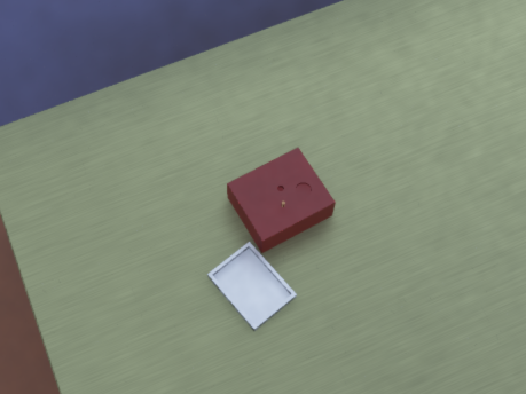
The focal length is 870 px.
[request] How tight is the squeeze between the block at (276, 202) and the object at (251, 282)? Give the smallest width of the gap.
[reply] 0.2 in
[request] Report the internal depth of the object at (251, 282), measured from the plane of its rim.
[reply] 0.3 in
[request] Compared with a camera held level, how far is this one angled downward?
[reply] 66 degrees
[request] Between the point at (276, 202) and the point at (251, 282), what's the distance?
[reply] 4.4 in
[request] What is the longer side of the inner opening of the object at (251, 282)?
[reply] 3.4 in
